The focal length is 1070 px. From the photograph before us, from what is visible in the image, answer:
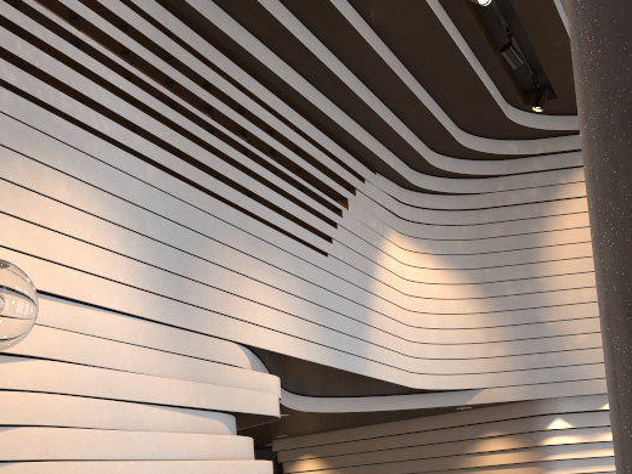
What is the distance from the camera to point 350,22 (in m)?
9.21

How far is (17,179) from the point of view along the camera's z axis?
562 cm

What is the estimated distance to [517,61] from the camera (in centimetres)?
1079

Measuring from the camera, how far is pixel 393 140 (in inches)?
457

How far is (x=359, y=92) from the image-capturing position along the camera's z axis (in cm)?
1031

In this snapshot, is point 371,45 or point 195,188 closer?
point 195,188

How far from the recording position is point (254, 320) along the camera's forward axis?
26.9 ft

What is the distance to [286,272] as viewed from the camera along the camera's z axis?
8.98 m

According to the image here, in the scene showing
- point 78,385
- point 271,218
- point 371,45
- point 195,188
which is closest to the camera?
point 78,385

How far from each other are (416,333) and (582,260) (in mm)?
2197

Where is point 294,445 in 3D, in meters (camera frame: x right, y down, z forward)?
(-0.32, 3.21, 16.31)

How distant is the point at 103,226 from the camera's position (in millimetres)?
6350

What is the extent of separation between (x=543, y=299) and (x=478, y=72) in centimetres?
314

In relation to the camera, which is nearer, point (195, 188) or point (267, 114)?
point (195, 188)

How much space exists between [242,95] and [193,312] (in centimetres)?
227

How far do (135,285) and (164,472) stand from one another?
3.90 ft

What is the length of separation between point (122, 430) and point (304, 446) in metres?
10.4

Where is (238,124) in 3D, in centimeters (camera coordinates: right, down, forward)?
(-62, -88, 869)

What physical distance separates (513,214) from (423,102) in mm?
2586

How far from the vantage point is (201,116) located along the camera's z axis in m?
7.96

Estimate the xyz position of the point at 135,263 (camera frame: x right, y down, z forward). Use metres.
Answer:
(-1.12, 0.16, 6.63)

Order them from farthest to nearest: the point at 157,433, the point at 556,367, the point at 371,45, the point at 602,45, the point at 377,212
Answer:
the point at 556,367 > the point at 377,212 > the point at 371,45 > the point at 157,433 > the point at 602,45

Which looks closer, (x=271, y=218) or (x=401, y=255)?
(x=271, y=218)
